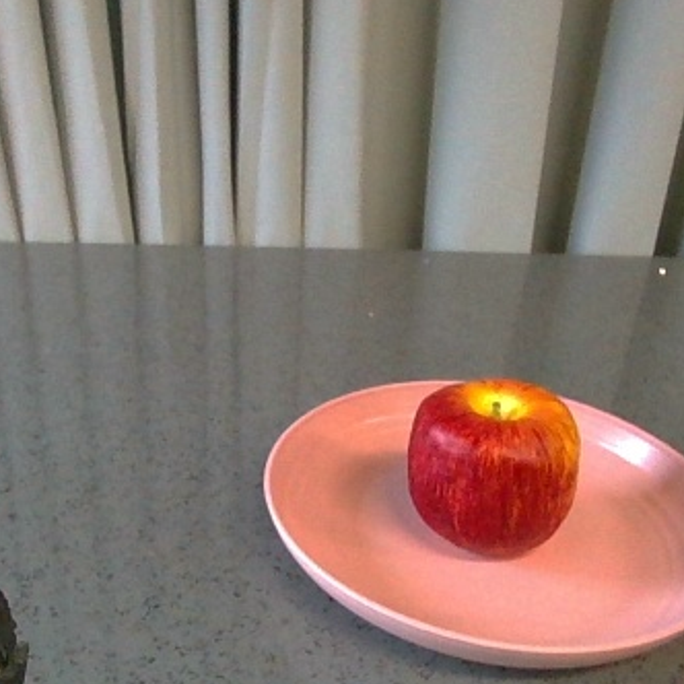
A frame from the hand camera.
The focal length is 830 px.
Q1. Would a sideways shift to the camera's right take the gripper toward or away from the apple?
A. away from
B. toward
A1. B

Q2. Do you agree or disagree: the gripper isn't to the right of the apple in the wrist camera image.
A. disagree
B. agree
A2. B

